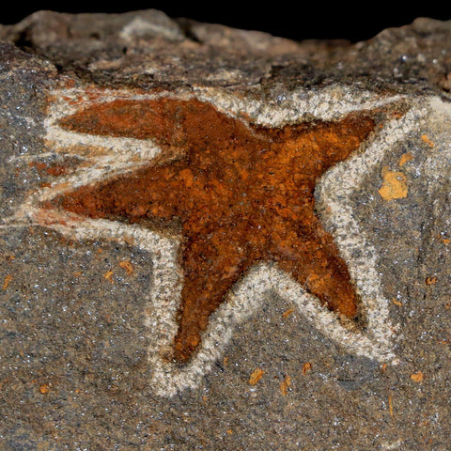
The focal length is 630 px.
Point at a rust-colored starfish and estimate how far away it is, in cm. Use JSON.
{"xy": [225, 196], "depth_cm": 5.5}
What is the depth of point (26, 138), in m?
0.054
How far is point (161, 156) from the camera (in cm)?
5.5
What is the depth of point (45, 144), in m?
0.054
